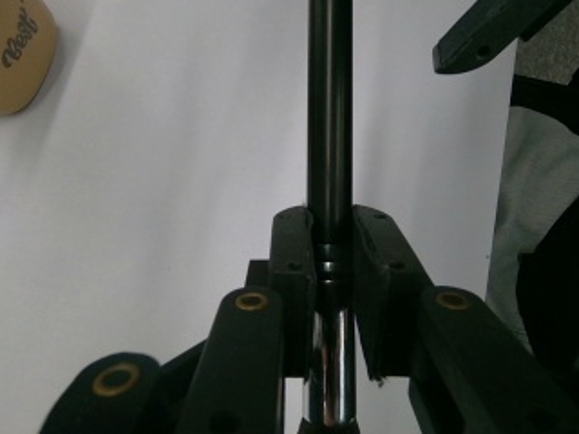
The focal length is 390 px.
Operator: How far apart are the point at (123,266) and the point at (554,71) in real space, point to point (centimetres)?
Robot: 124.7
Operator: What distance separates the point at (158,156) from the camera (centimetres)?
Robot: 23.7
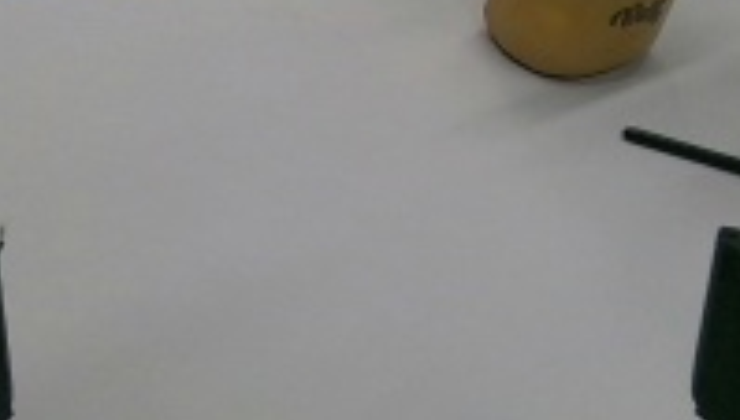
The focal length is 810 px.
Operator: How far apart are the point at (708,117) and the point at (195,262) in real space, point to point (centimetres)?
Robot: 24.1
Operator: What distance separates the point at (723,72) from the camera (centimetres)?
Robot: 41.0
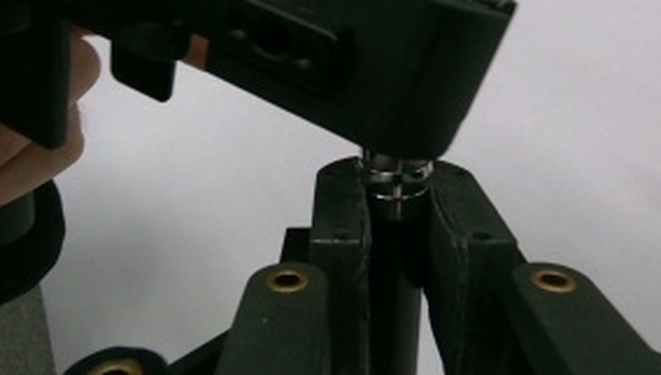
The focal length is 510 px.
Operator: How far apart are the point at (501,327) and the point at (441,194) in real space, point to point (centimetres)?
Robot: 2.4
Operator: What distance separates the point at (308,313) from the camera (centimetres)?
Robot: 6.3
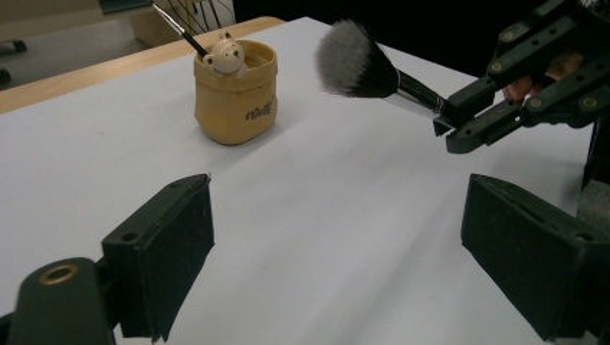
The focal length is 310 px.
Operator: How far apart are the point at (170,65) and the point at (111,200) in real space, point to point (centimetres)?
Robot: 24.8
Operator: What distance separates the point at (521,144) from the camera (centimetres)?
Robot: 35.6
